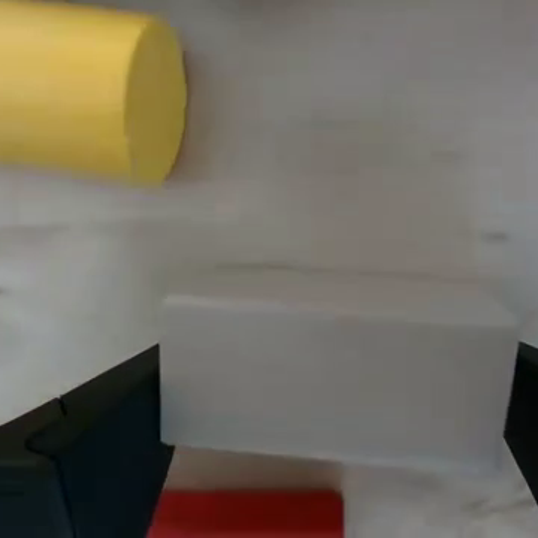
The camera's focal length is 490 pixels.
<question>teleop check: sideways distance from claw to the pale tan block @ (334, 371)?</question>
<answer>3 mm to the left</answer>
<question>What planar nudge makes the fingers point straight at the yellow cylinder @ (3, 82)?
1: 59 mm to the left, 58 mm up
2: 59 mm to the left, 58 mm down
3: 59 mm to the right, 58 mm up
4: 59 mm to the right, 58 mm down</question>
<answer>1: 59 mm to the left, 58 mm up</answer>
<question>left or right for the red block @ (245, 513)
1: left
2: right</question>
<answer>1: left</answer>
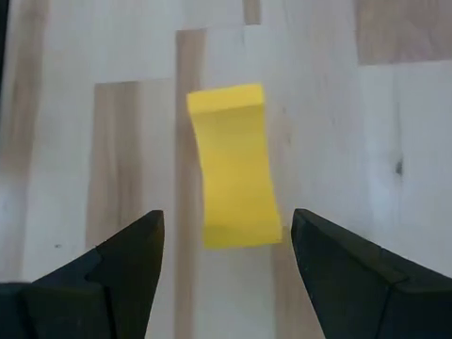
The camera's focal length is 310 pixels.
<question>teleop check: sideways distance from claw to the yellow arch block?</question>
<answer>4 mm to the right</answer>
